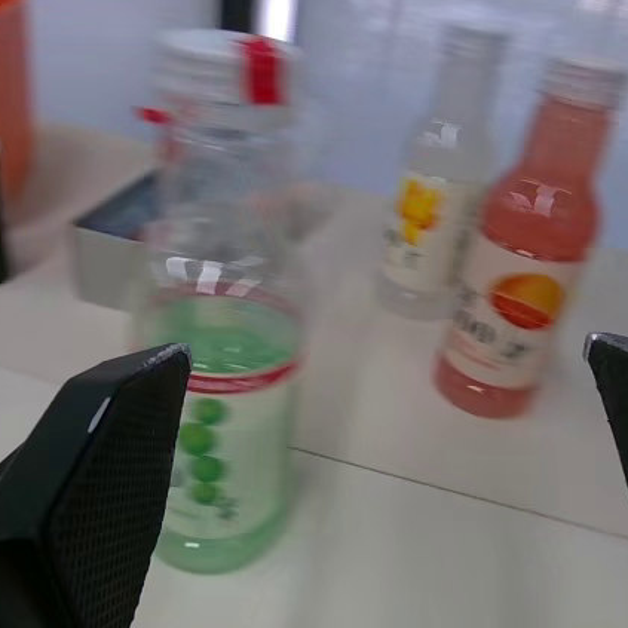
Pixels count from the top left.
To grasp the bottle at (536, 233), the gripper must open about 0.059 metres.
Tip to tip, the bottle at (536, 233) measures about 0.195 metres.
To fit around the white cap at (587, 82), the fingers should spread 0.019 metres.
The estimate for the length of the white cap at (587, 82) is 0.038 metres.
